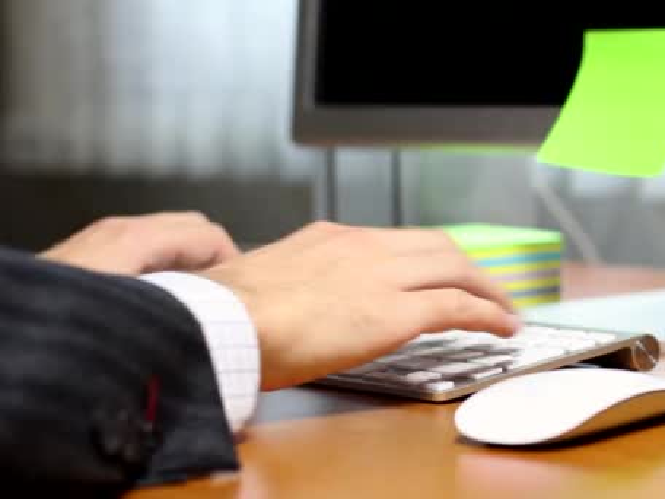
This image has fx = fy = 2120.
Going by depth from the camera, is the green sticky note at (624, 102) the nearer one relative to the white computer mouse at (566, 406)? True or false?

False.

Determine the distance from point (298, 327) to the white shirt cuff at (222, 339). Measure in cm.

5.3

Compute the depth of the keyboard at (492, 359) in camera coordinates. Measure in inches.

39.3

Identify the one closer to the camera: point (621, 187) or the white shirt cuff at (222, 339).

white shirt cuff at (222, 339)

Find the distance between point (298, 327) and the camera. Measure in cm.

93.2

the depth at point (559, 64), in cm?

123.0

